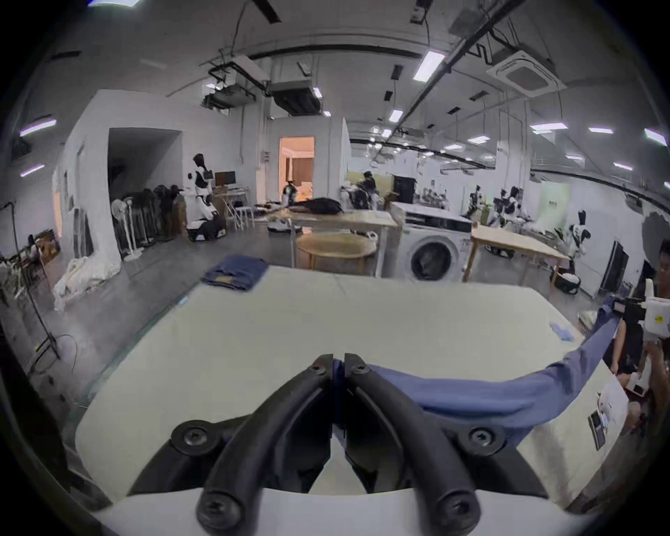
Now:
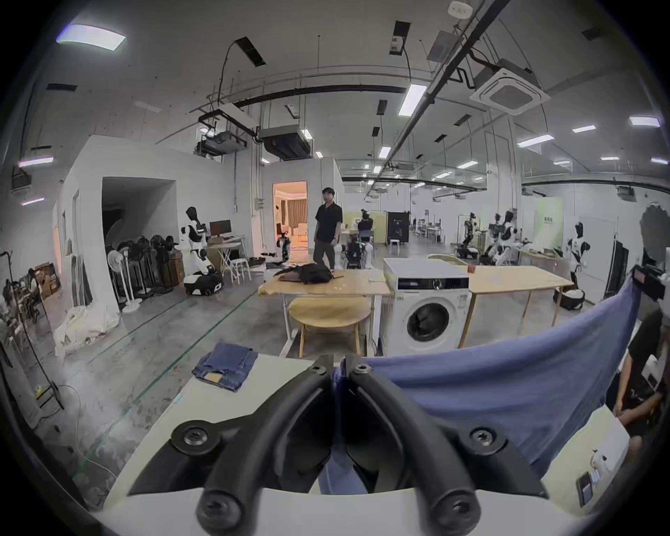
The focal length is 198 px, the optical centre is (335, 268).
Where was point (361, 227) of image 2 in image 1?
[367, 184]
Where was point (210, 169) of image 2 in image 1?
[217, 121]
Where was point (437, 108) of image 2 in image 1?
[452, 78]
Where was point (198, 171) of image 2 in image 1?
[204, 123]
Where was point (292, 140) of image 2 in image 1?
[303, 96]
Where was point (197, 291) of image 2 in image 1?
[200, 236]
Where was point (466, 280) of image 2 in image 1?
[469, 225]
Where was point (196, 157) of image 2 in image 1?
[203, 109]
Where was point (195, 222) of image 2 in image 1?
[202, 168]
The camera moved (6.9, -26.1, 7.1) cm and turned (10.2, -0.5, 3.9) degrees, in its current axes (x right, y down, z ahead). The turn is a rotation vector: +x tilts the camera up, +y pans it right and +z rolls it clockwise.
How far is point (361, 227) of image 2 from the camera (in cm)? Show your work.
Same point in image 1: (367, 184)
Lens distortion: small
Corrected for the turn = (367, 184) rotated by (-10.2, 0.5, -3.9) degrees = (363, 221)
Disparity in y = 221 - 227 = -6 px, too small to triangulate
Depth ≈ 599.5 cm
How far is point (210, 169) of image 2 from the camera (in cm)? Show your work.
Same point in image 1: (217, 121)
Lens distortion: too large to triangulate
Depth ≈ 431.9 cm
